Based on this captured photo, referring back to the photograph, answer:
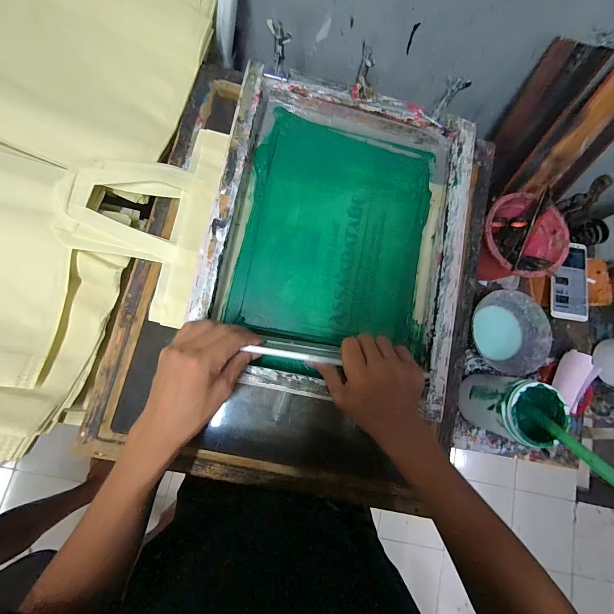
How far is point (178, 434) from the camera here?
26.6cm

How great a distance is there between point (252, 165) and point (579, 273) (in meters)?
0.66

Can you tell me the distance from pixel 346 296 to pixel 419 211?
0.18 meters

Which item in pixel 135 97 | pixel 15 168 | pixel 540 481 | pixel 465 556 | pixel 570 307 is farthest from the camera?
pixel 540 481

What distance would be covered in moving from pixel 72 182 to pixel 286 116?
31.9 cm

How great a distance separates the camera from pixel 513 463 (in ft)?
4.37

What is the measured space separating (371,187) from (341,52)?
28.1 centimetres

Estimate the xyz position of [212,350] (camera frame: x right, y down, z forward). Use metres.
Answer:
(-0.089, 0.041, 0.274)

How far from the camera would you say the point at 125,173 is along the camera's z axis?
15.96 inches

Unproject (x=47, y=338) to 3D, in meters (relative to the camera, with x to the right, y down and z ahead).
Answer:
(-0.346, 0.041, 0.388)

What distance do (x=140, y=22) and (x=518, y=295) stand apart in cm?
78.3

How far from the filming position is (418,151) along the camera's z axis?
18.49 inches

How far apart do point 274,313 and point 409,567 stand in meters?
1.21

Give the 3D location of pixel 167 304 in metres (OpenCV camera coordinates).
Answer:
(-0.193, -0.004, 0.400)

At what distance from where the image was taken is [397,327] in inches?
16.93

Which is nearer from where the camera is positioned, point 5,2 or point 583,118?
point 5,2

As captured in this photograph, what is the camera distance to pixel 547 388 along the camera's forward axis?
45.9 centimetres

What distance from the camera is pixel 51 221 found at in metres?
0.38

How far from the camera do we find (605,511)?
1.33 m

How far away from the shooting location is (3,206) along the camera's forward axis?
39.6 centimetres

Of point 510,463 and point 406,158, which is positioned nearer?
point 406,158

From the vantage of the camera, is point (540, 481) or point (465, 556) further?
point (540, 481)

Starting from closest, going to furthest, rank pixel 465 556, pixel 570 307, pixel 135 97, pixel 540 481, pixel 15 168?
pixel 465 556
pixel 15 168
pixel 135 97
pixel 570 307
pixel 540 481
